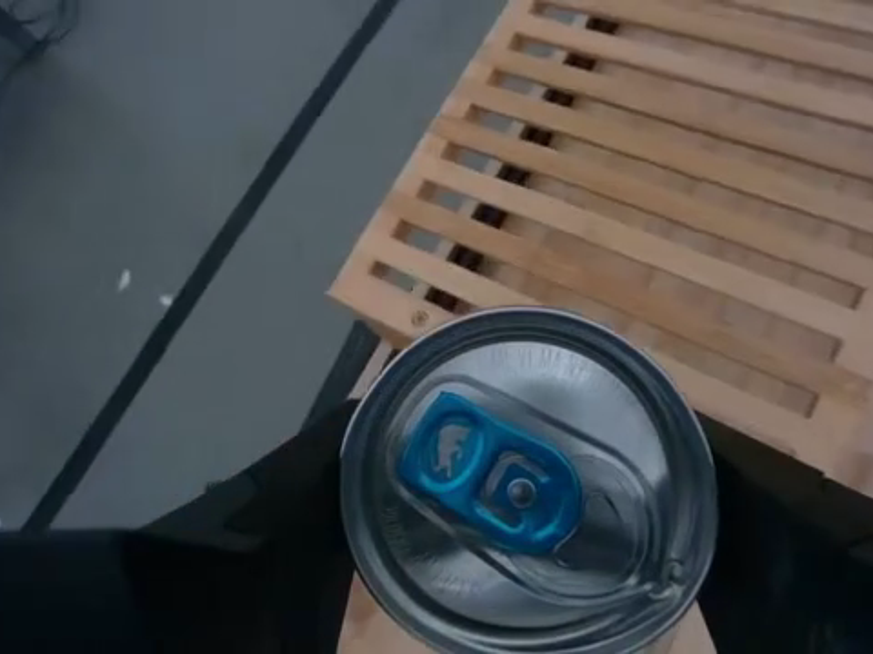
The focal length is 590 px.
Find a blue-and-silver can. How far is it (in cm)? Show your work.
Location: (528, 478)
Endpoints: (342, 480), (713, 480)
Apparent size = 713 - 342 = 371 px
Actual size ≈ 5.0 cm
Distance from the camera = focal length · actual size / apparent size = 590 · 5.0 / 371 = 8.0 cm
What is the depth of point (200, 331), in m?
1.467
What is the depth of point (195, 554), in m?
0.045
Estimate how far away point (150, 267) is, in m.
1.572
